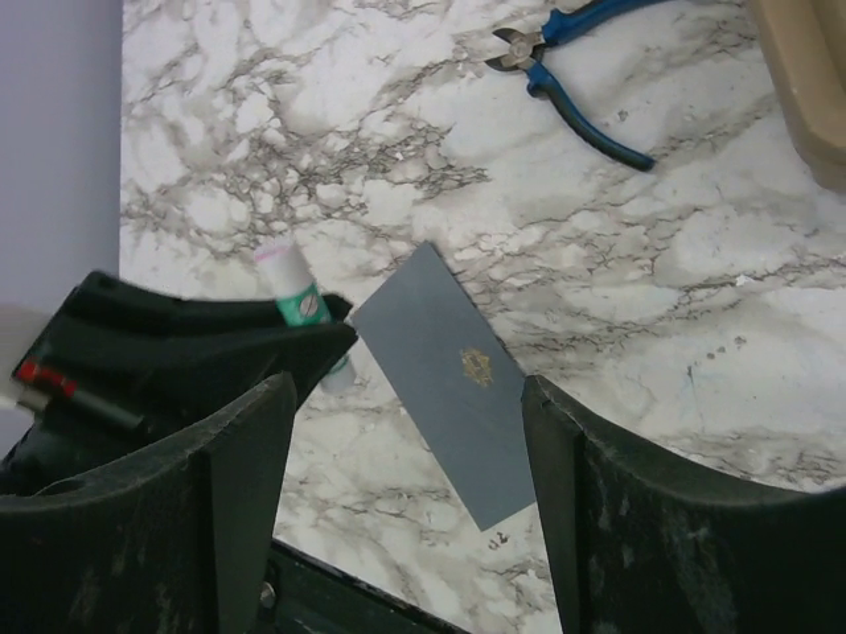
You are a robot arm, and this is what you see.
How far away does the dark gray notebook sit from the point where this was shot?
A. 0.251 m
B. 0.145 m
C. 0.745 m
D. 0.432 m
D.
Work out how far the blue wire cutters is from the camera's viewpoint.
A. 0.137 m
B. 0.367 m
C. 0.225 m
B.
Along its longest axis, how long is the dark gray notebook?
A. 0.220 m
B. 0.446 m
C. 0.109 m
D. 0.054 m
A.
